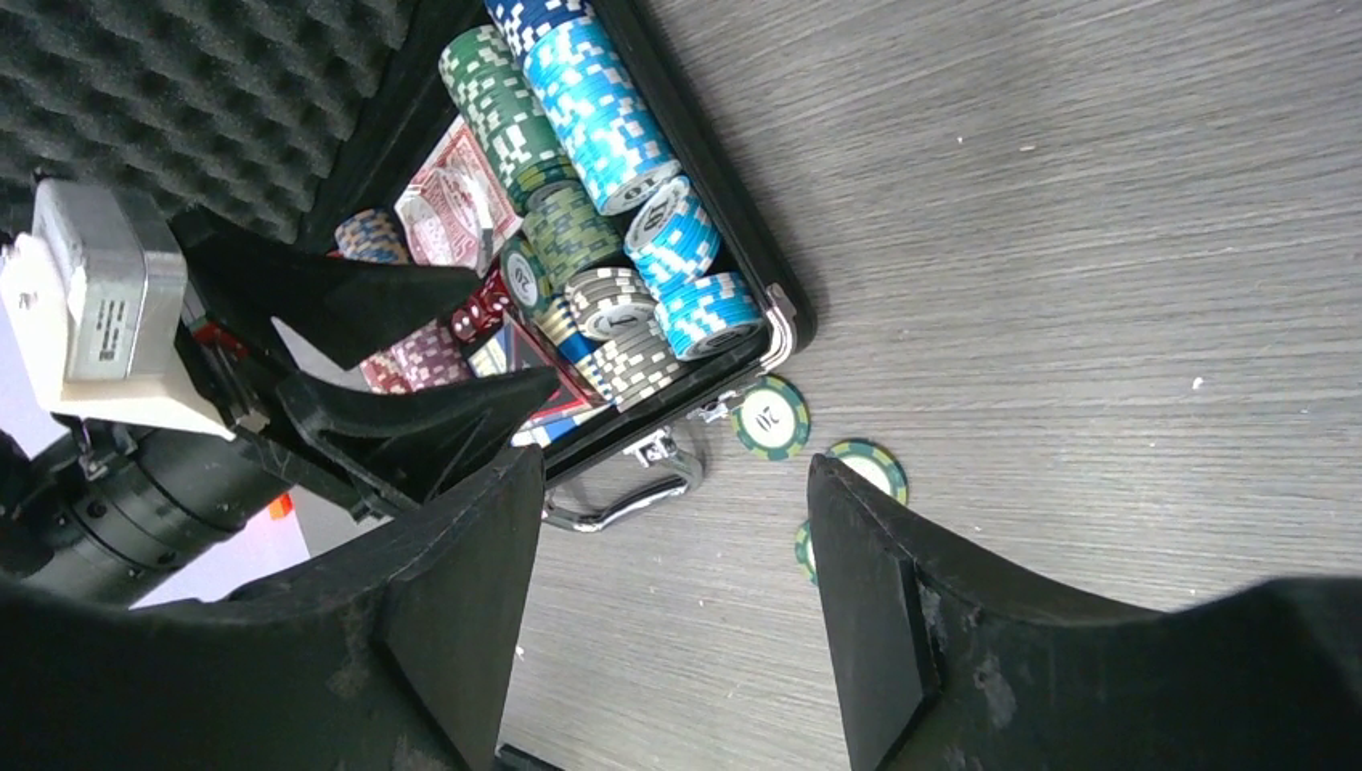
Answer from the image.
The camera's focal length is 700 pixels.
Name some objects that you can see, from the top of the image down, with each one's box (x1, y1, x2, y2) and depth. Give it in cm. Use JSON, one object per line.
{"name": "green poker chip", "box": [501, 236, 553, 318], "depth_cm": 32.7}
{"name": "green poker chip", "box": [732, 376, 811, 461], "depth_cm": 31.1}

